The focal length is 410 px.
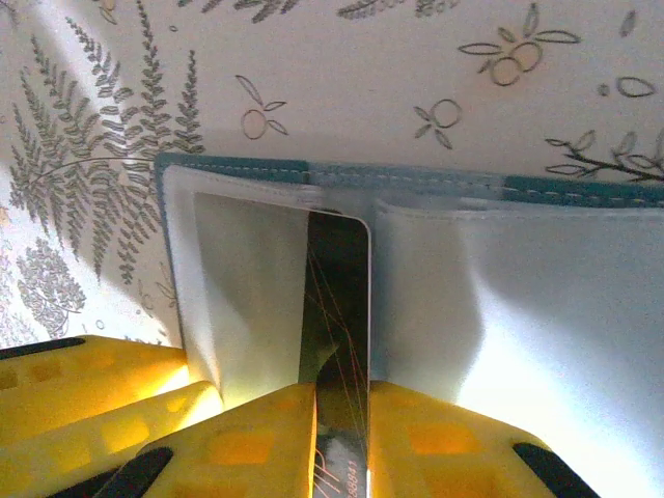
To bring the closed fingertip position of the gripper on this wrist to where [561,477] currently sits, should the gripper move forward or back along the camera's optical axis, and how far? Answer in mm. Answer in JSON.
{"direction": "back", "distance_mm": 38}

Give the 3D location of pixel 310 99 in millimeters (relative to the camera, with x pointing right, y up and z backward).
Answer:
(-6, 36, -97)

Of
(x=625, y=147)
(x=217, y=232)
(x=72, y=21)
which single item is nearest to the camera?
(x=625, y=147)

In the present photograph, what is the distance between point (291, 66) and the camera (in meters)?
0.098

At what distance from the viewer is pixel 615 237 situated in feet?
0.227

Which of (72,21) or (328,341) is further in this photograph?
(72,21)

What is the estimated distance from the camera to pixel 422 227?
0.283 feet

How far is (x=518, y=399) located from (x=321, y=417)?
4.7 centimetres

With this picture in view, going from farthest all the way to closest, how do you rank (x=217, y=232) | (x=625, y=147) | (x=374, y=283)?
(x=217, y=232)
(x=374, y=283)
(x=625, y=147)

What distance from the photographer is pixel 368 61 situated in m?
0.087

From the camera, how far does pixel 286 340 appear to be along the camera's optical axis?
0.109m

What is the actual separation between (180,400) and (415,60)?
4.22 inches

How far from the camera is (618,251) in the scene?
0.228 feet

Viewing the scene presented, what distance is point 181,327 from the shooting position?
0.486 feet

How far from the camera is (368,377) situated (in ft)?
0.297

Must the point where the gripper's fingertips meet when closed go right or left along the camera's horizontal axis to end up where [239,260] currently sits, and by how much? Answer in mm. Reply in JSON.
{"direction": "left", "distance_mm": 29}

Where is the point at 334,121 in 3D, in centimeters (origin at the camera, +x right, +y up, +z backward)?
(0.0, 3.0, -9.5)

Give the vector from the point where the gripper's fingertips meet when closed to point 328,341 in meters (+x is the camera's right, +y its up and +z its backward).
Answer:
(-0.003, 0.013, -0.004)

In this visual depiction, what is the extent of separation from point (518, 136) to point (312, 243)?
49mm

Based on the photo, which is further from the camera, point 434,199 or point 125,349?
point 125,349

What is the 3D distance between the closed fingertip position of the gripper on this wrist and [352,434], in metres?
0.010

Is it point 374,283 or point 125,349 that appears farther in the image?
point 125,349

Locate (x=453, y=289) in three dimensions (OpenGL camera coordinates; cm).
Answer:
(2.5, -0.9, -8.6)

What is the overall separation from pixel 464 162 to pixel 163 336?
129 mm

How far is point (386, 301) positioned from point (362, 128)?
4.0 cm

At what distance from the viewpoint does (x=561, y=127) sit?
0.071 metres

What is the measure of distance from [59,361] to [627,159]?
0.152m
